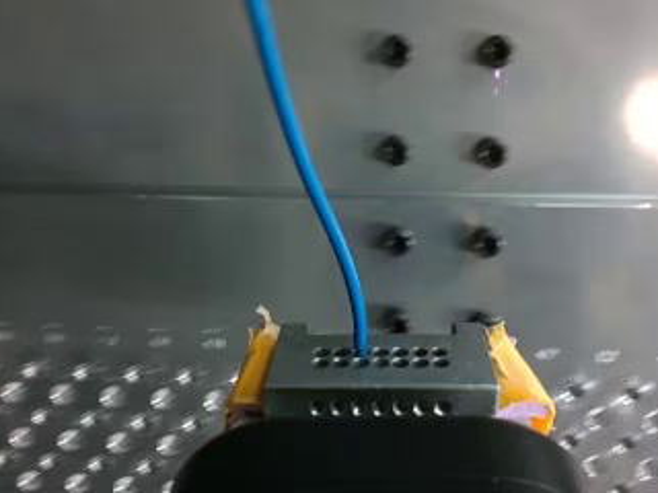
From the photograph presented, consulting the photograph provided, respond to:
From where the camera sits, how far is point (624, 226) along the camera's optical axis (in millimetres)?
196

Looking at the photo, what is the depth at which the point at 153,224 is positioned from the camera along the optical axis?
0.219 meters

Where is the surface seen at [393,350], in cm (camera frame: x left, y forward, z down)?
(-1.2, 11.5, 2.0)

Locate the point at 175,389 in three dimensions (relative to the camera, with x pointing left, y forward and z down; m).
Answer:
(0.057, 0.236, 0.054)

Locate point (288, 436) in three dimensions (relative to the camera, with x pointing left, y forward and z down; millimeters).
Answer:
(5, 82, 25)

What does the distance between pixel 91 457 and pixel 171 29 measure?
0.164m

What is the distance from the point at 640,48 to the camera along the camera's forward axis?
182 millimetres

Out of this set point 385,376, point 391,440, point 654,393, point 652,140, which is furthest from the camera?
point 654,393

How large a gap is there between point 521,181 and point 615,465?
112mm

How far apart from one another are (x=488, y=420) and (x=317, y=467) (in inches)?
0.95

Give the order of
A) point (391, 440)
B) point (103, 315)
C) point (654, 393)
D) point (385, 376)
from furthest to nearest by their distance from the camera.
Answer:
point (103, 315) → point (654, 393) → point (385, 376) → point (391, 440)

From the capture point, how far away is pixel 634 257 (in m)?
0.199

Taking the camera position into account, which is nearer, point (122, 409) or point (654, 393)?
point (654, 393)

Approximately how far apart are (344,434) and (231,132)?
144 millimetres

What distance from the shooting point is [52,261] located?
22.8cm

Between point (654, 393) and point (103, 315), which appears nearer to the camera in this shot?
point (654, 393)

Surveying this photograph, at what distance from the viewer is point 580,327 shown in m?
0.207

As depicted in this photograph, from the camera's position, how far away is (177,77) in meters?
0.205

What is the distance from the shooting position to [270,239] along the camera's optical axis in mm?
215

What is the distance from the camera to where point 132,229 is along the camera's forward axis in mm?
221

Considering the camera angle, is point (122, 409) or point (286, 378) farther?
point (122, 409)

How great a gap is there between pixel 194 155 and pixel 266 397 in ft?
0.400

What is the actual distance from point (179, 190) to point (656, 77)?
0.512 feet
